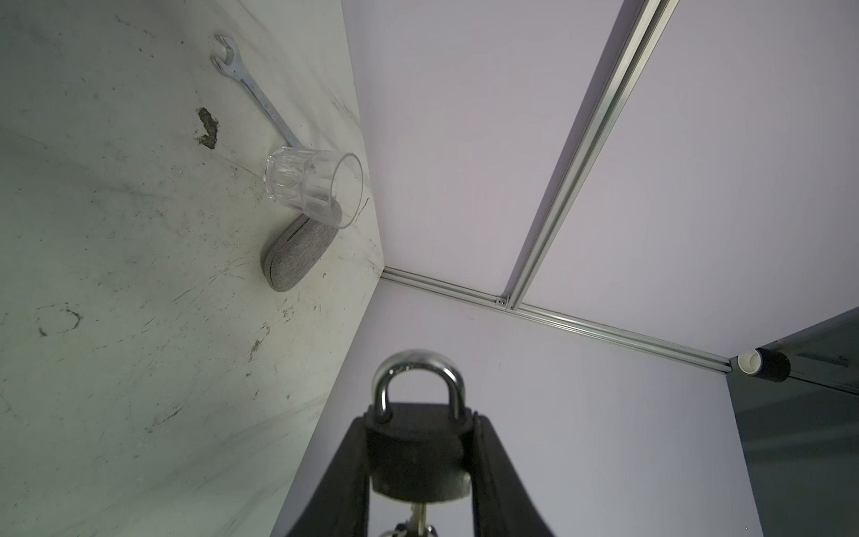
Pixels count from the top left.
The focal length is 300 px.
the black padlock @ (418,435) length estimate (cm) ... 4.5
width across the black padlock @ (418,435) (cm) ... 3.2
